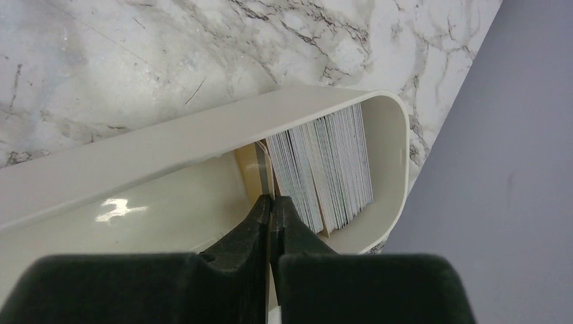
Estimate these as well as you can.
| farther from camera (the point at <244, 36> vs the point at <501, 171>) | point at <501, 171> |
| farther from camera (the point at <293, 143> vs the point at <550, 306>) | point at <550, 306> |
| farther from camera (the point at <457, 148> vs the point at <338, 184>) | point at <457, 148> |
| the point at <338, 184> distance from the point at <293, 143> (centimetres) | 4.7 |
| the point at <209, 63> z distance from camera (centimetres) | 18.0 |
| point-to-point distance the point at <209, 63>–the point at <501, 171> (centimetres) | 33.1 |
